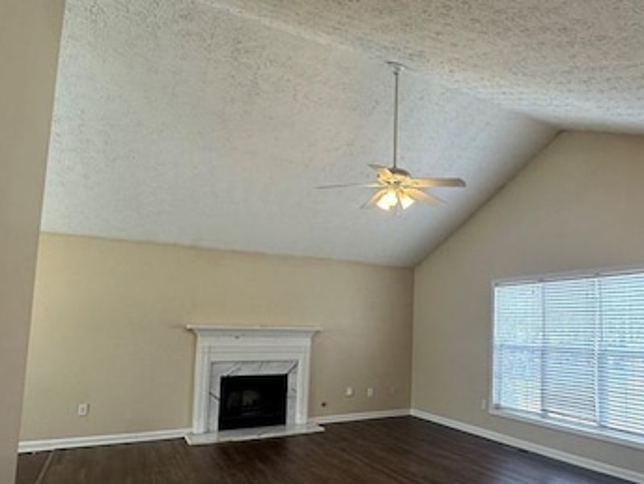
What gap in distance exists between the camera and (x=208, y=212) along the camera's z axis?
238 inches

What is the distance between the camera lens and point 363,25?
3.06 m

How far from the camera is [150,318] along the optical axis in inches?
252

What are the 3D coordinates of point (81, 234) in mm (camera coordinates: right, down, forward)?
(-2638, -34, 6293)

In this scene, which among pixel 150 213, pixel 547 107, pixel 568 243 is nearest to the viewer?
pixel 547 107

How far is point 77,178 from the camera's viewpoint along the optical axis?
5395mm

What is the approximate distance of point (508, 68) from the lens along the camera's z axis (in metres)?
3.07

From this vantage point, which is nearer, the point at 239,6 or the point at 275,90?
the point at 239,6

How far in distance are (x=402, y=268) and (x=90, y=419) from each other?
15.0 ft

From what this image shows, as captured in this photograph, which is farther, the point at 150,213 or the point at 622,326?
the point at 150,213

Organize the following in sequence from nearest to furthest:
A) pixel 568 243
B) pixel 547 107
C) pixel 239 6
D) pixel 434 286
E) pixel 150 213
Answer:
1. pixel 239 6
2. pixel 547 107
3. pixel 568 243
4. pixel 150 213
5. pixel 434 286

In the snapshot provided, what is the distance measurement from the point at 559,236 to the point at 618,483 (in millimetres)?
2607

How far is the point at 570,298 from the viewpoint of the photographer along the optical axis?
15.7 feet

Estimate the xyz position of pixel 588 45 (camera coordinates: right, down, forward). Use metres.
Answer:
(1.37, -1.00, 2.29)

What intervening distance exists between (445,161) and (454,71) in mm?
1906

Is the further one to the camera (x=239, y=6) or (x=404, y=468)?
(x=404, y=468)

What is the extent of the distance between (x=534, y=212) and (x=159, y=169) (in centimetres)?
412

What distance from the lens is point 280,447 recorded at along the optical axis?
565 centimetres

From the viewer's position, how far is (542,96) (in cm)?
358

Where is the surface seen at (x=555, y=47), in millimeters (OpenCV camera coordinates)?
(1266, -1039, 2455)

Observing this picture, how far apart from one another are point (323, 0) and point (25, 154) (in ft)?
5.43

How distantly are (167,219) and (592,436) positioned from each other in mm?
5285

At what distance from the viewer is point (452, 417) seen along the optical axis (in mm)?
6409
